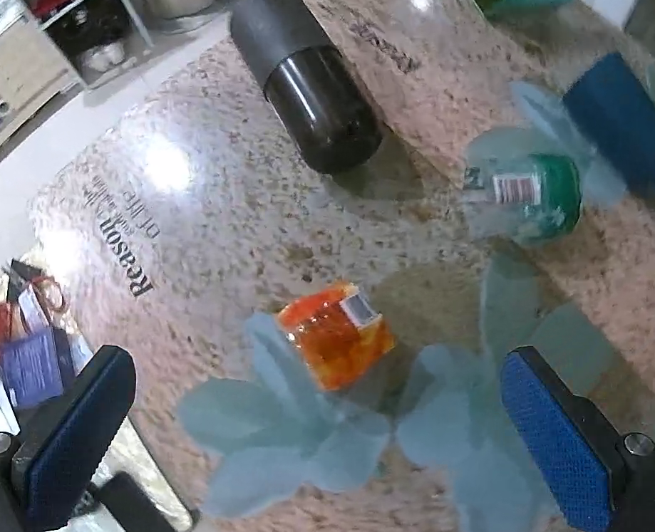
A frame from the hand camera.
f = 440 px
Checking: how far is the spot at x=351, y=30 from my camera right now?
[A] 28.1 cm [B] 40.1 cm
B

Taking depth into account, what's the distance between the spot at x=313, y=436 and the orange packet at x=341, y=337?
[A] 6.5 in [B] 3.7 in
B

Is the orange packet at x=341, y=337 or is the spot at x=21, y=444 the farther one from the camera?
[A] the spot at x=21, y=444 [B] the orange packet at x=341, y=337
B

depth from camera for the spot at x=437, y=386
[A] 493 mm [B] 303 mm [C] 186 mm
B

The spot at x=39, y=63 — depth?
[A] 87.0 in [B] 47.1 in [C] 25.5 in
B

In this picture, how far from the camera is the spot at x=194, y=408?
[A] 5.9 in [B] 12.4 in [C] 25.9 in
B

